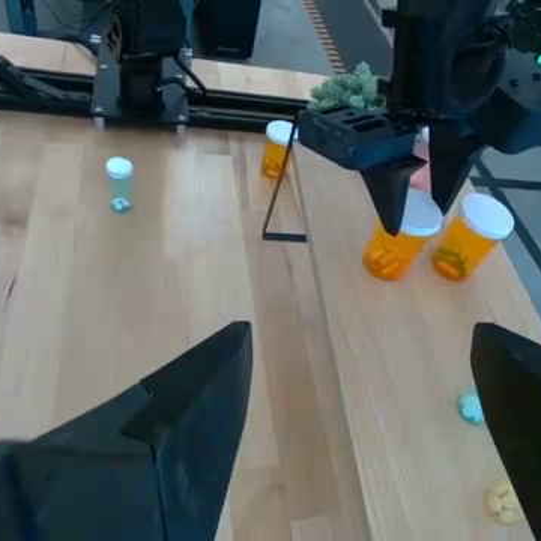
- teleop check: sideways distance from claw to the small orange bottle at (392, 253) in inches?
- right: 2.1 inches
- Robot, how far forward along the gripper's pointing direction is the small orange bottle at (392, 253) from your fingertips in inches?
- approximately 10.9 inches
